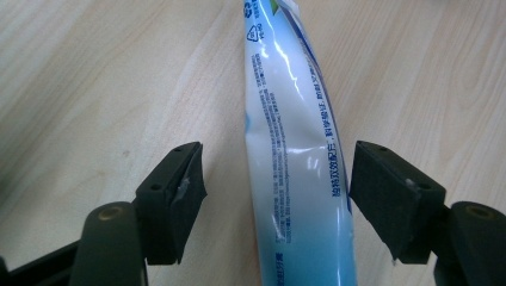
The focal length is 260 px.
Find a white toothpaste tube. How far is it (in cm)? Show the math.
Location: (297, 173)
Edge pixels: (247, 148), (338, 138)
Size in the image = sqrt((338 - 247)^2 + (148 - 138)^2) = 92 px
Real size: about 4.1 cm
Depth = focal length * real size / size in the image = 260 * 4.1 / 92 = 11.6 cm
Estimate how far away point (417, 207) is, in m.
0.067
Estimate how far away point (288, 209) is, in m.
0.110
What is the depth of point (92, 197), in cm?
12.6
